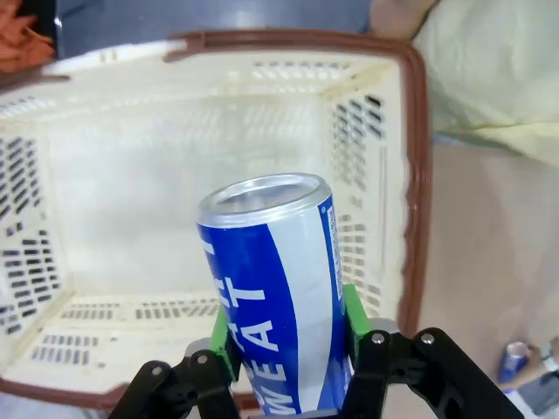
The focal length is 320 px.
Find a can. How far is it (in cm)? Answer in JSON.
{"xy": [266, 227], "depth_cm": 9.5}
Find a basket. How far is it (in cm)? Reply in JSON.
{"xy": [119, 135], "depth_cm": 31.9}
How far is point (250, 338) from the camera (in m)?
0.111
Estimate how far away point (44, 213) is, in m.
0.309
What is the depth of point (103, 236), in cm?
34.1
